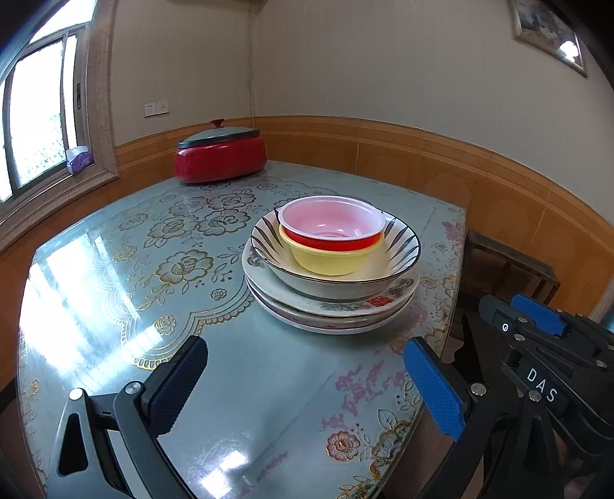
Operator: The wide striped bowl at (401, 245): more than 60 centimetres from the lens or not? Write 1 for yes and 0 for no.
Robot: 0
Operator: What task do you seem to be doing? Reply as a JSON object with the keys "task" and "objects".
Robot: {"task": "stacking or unstacking dishes on a table", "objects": ["bowls", "plates"]}
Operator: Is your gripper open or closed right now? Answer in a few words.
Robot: Open, holding nothing.
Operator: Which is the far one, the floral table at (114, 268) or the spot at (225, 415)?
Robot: floral table at (114, 268)
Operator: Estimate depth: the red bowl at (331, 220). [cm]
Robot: 30
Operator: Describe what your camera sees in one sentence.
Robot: Two black grippers reach over a glossy floral-patterned table holding a stack of plates and bowls, with a red lidded pot-like appliance farther back near the wall and a window on the left.
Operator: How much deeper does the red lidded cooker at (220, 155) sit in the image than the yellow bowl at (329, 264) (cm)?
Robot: 37
